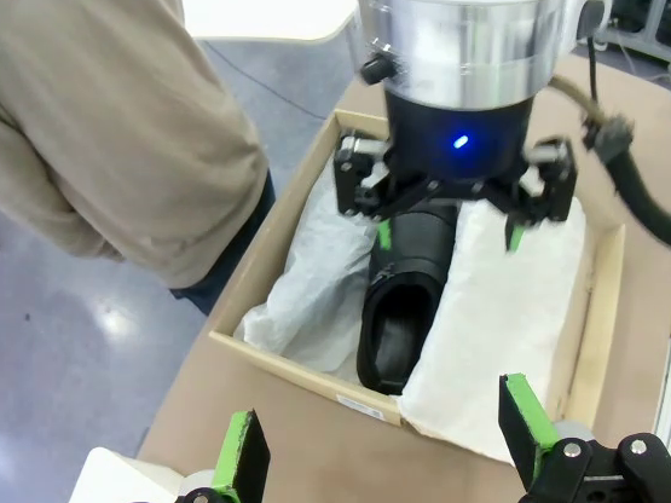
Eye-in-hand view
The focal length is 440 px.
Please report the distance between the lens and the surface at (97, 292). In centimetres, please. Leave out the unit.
180.3

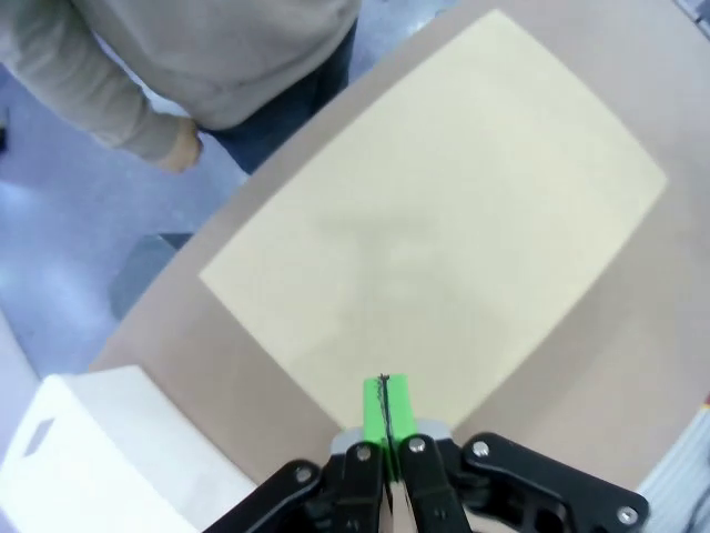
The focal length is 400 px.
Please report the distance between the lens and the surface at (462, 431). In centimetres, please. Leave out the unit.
39.1

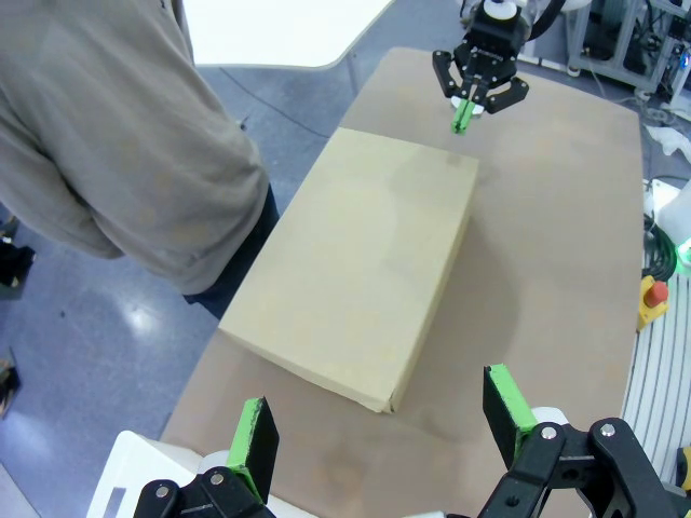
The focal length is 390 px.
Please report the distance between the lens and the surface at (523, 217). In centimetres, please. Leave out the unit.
57.8

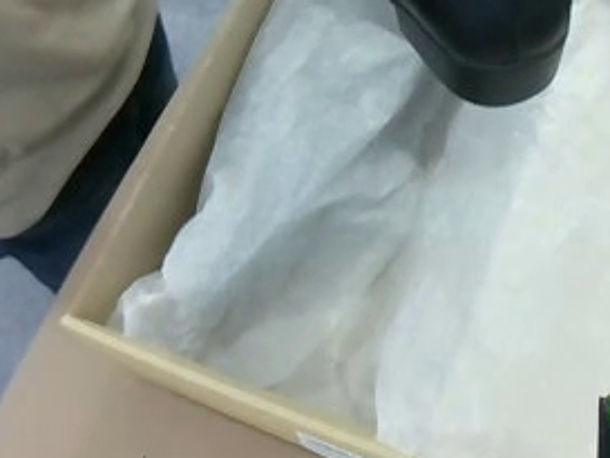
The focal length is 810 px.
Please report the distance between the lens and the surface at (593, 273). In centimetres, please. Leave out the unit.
43.5

